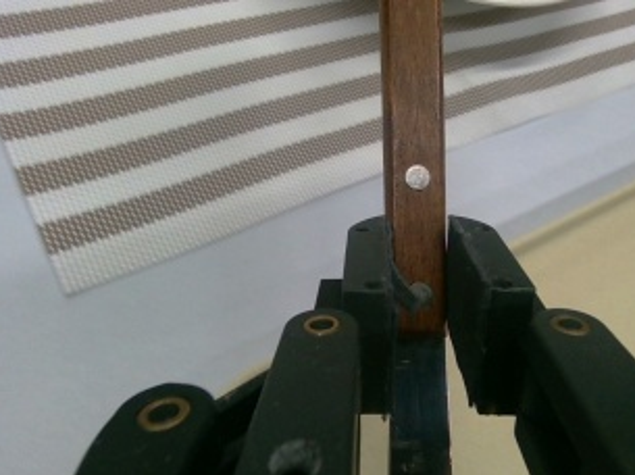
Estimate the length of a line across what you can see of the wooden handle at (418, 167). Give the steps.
Actual span ≈ 1.2 cm
Endpoints: (386, 169), (442, 167)
Span in pixels = √((442 − 386)² + (169 − 167)²) = 56 px
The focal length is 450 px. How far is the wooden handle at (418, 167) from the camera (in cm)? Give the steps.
Depth = focal length × actual span ÷ span in pixels = 450 × 1.2 ÷ 56 = 9.6 cm
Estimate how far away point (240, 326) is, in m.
0.153
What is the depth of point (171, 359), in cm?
14.3
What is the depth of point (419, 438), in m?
0.088
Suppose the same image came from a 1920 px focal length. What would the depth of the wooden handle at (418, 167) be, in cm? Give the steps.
Depth = focal length × actual span ÷ span in pixels = 1920 × 1.2 ÷ 56 = 41.1 cm
